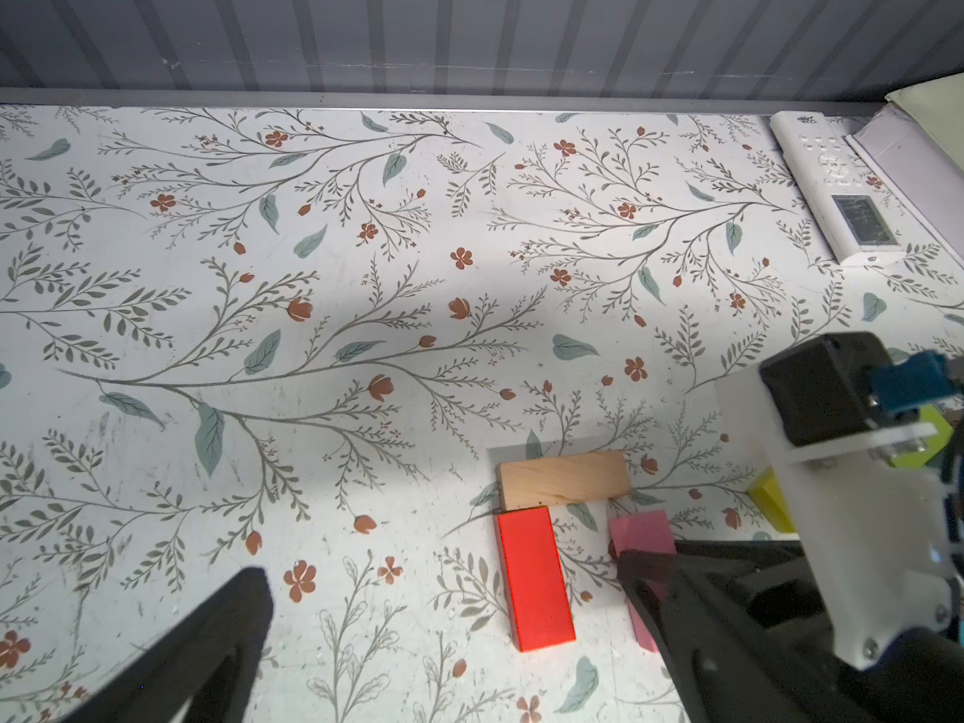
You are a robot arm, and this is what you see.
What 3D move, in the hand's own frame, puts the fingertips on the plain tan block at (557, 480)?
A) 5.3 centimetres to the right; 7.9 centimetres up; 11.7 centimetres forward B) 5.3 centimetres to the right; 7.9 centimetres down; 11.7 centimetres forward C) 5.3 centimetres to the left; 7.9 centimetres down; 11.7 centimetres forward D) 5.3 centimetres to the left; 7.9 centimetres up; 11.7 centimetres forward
B
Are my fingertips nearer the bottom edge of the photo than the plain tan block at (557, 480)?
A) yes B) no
A
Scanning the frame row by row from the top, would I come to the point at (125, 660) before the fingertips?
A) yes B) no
B
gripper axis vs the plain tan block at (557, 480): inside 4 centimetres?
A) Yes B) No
B
